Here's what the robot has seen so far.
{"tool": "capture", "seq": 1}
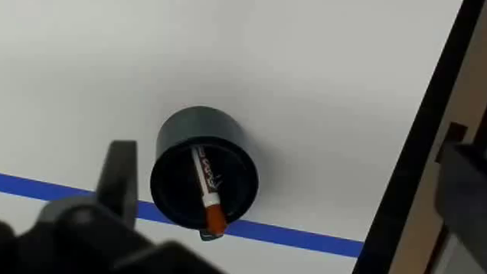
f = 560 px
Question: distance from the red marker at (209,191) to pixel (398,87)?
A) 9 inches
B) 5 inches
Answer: A) 9 inches

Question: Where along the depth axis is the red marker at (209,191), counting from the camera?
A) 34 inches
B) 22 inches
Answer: B) 22 inches

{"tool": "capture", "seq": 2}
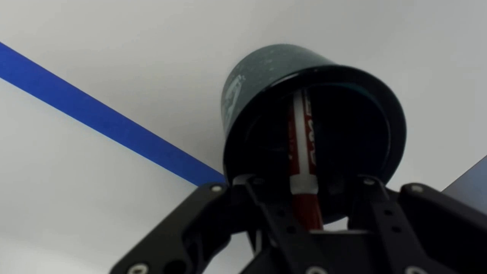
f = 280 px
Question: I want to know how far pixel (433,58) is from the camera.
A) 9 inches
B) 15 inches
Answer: A) 9 inches

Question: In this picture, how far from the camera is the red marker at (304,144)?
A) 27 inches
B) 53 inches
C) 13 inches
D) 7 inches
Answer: D) 7 inches

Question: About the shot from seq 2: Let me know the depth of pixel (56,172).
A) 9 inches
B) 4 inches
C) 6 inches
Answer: A) 9 inches

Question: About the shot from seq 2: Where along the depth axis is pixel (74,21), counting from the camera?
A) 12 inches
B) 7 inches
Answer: B) 7 inches

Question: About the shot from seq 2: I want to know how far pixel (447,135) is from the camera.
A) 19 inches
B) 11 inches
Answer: B) 11 inches

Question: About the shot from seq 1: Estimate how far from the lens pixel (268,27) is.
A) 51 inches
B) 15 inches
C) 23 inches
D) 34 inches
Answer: C) 23 inches

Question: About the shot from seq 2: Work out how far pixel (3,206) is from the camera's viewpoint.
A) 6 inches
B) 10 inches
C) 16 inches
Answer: B) 10 inches

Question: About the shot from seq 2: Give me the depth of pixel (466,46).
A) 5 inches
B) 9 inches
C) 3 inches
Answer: B) 9 inches

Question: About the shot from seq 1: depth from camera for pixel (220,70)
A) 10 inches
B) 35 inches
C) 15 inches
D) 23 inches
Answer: D) 23 inches

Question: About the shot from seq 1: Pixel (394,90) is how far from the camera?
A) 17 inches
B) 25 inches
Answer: B) 25 inches

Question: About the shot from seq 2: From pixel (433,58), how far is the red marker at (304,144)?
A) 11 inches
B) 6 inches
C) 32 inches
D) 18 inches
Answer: B) 6 inches

